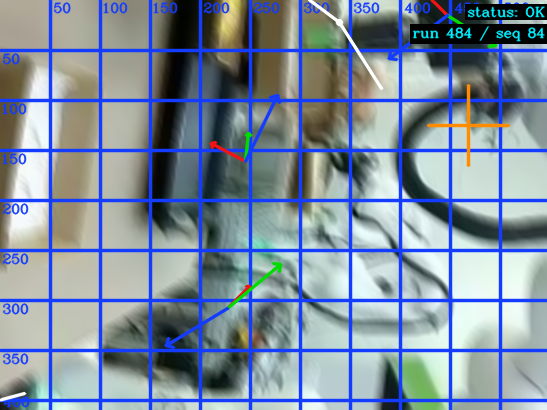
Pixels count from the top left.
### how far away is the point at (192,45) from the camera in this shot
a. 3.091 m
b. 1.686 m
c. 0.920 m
c.

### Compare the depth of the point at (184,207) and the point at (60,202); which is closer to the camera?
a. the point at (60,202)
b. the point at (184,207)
a.

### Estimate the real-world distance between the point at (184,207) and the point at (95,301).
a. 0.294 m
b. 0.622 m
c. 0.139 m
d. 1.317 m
a.

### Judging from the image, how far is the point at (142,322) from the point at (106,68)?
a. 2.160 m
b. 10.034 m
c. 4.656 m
a.

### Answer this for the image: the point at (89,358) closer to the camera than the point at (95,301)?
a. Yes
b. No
b.

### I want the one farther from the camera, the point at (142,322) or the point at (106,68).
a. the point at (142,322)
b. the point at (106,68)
a.

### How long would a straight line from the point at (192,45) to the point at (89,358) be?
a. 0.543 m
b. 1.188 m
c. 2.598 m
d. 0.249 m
a.

